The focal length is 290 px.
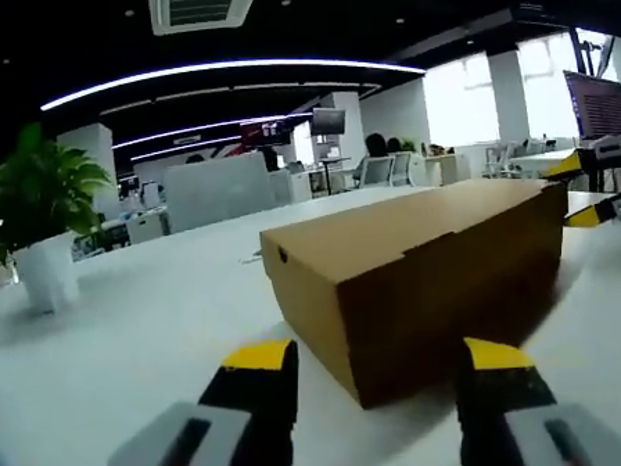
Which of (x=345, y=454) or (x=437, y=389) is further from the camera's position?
(x=437, y=389)

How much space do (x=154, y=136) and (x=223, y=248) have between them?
6.341 meters

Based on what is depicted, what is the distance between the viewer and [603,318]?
137mm

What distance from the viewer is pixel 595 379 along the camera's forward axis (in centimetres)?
9.7

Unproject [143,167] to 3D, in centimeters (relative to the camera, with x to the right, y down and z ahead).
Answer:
(-379.3, -134.8, 562.0)

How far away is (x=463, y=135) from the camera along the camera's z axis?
4760mm

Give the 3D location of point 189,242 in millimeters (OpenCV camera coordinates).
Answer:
(-351, 29, 788)

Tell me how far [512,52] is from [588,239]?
5.199 m

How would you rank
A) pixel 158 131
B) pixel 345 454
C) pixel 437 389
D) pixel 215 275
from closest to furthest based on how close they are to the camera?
pixel 345 454 < pixel 437 389 < pixel 215 275 < pixel 158 131

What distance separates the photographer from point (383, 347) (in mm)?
149

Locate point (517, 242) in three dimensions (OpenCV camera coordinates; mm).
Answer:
(162, 9, 189)

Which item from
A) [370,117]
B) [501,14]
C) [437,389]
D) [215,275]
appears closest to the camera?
[437,389]

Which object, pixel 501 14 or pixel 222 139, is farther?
pixel 222 139

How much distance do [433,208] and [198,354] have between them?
25.2 cm

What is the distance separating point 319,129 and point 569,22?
336.1 centimetres

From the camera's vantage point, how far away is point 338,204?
3.118 ft

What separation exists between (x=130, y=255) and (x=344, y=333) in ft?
2.774

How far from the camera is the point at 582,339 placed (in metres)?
0.133

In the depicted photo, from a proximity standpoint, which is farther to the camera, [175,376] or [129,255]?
[129,255]

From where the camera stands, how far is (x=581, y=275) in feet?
0.672

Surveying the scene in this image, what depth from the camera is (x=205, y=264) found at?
0.547 metres

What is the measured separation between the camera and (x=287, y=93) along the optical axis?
227.44 inches

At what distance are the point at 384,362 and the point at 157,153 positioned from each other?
6.793m
